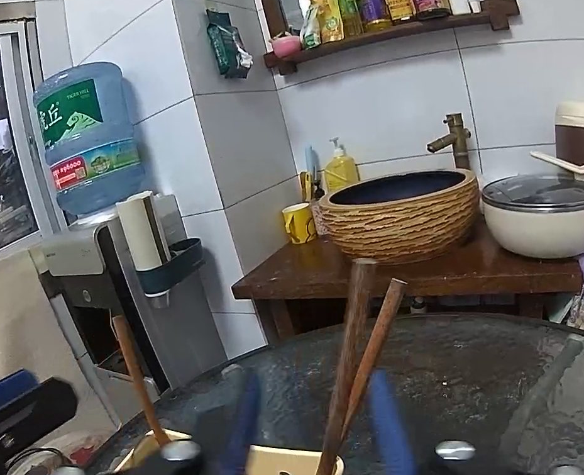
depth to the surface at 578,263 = 58.5 centimeters
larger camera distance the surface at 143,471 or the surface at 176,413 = the surface at 176,413
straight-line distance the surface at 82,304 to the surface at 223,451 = 104.5 centimeters
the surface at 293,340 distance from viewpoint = 62.7 centimeters
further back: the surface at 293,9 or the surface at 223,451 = the surface at 293,9
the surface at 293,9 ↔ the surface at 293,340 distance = 104.1 centimeters
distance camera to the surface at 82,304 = 94.8 centimeters
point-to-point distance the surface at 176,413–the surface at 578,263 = 74.7 centimeters
